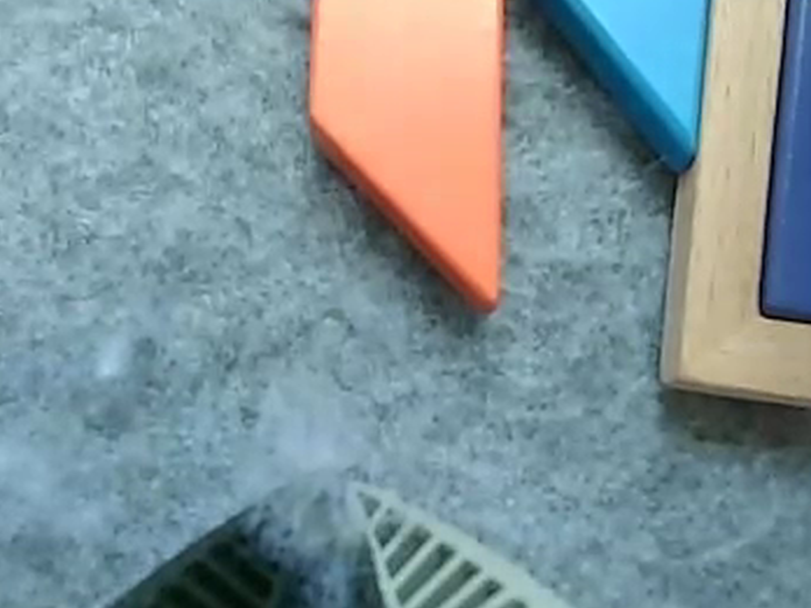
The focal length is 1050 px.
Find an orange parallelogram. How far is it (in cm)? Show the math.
Position in the image: (406, 22)
Endpoints: (313, 45), (502, 45)
Size in pixels = 502 - 313 = 189 px
Physical size ≈ 2.4 cm
Distance from the camera = focal length × physical size / size in pixels = 1050 × 2.4 / 189 = 13.3 cm
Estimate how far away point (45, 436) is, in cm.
13.6
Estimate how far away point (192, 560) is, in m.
0.11
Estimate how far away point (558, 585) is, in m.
0.14
